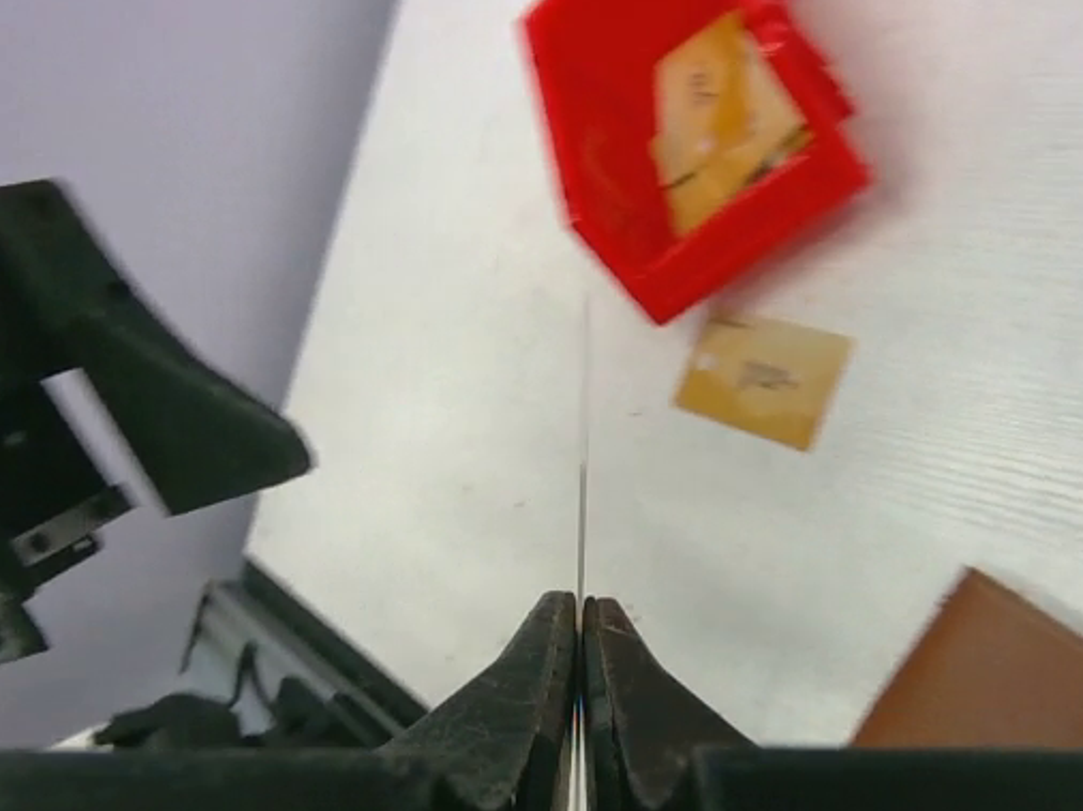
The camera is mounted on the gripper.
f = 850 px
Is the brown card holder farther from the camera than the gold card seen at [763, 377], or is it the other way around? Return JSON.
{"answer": "gold card"}
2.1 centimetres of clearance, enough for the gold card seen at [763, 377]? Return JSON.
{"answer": false}
